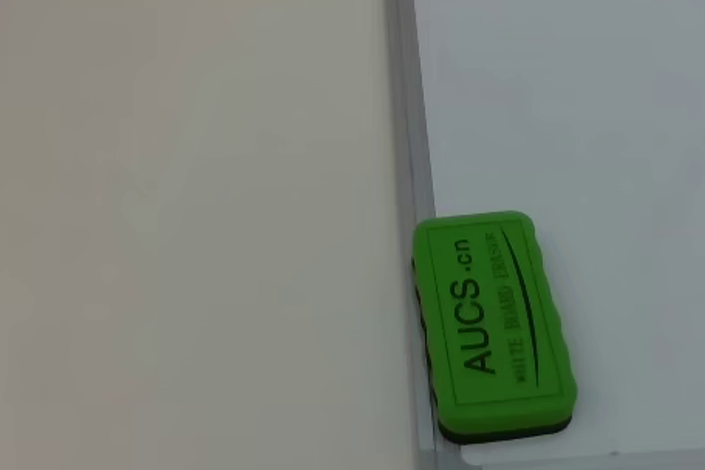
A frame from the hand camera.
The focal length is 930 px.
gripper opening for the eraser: 5.8 centimeters
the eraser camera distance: 39.7 centimeters
